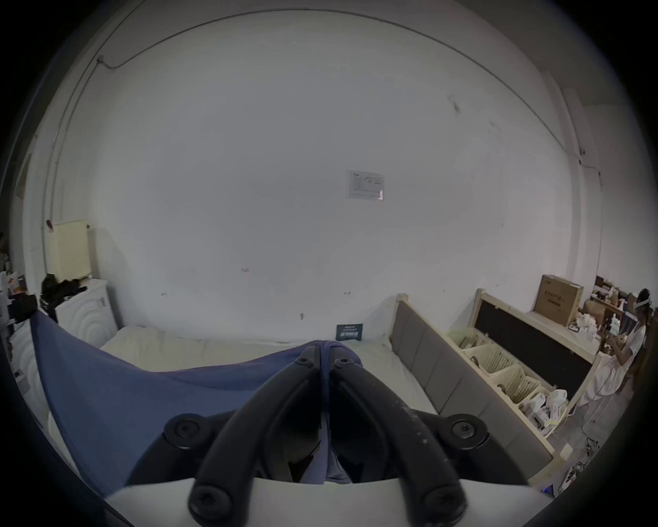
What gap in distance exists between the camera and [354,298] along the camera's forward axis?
3.874 feet

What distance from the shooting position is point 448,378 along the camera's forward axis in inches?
22.77

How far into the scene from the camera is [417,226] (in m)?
1.134

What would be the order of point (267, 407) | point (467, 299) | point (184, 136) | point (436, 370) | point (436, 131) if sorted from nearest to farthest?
point (267, 407) < point (436, 370) < point (184, 136) < point (436, 131) < point (467, 299)

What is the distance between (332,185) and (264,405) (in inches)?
42.42

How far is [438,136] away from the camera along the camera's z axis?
1010 millimetres

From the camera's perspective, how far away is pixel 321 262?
1.106m

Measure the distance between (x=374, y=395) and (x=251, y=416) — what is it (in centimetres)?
4.5

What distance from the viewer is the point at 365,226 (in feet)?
3.588

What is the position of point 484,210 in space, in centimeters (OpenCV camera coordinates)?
(122.7, -42.5, 117.7)

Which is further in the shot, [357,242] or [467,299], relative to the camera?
[467,299]

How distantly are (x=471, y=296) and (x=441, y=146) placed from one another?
1.192 meters

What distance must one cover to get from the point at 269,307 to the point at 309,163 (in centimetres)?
86.3

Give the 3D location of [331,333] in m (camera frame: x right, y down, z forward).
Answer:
(0.015, 0.448, 1.211)

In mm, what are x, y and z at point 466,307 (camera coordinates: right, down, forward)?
(1152, 365, 1350)

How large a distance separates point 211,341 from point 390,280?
47.46 inches

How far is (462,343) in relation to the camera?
1319mm

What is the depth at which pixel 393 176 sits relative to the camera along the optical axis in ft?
3.427

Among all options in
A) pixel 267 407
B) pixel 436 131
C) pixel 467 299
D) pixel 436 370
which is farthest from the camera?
pixel 467 299

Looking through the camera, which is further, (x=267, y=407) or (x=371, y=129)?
(x=371, y=129)

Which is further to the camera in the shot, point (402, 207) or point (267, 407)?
point (402, 207)

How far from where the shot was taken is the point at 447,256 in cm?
121.2

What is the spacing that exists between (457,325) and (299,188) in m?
1.609
